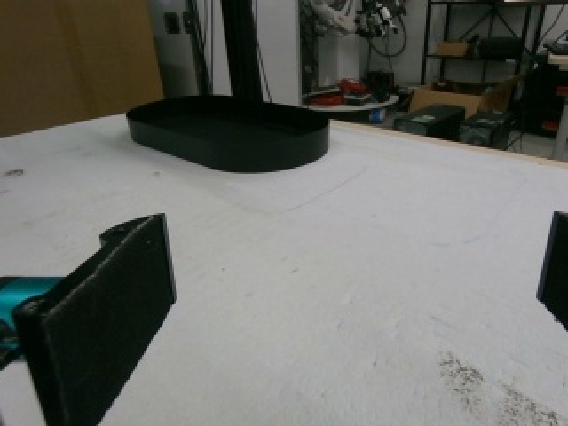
Q: Estimate how far from the lens the tray seen at [226, 134] is. Answer in a sentence.
A: The camera depth at the tray seen at [226, 134] is 50.9cm.
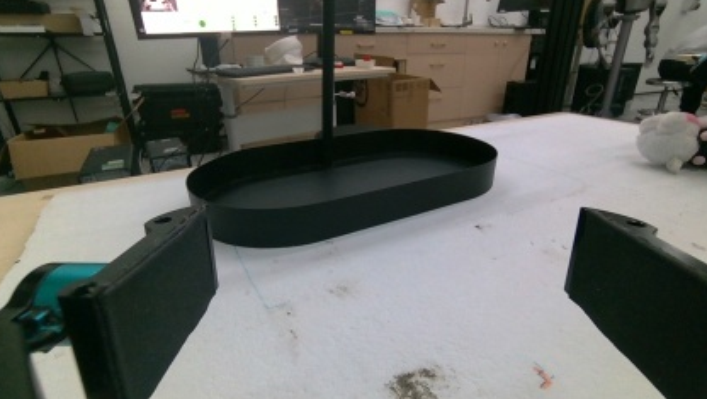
Q: Estimate how far from the lens the plush seen at [673, 136] is. Answer in a sentence.
A: The camera depth at the plush seen at [673, 136] is 38.3cm.
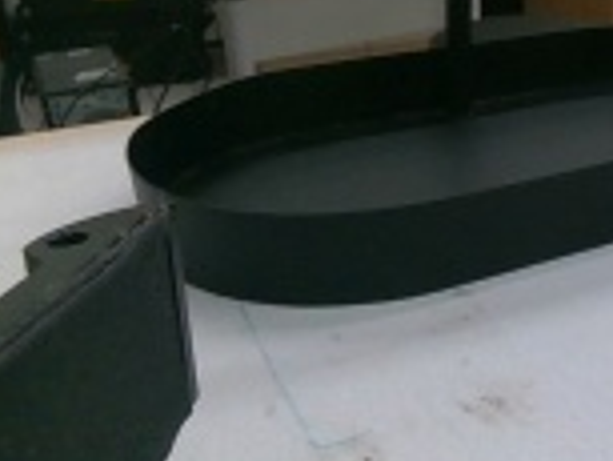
Q: Estimate how far from the lens the point at [282, 206] is. Answer in a sentence.
A: The camera depth at the point at [282, 206] is 33.6cm.
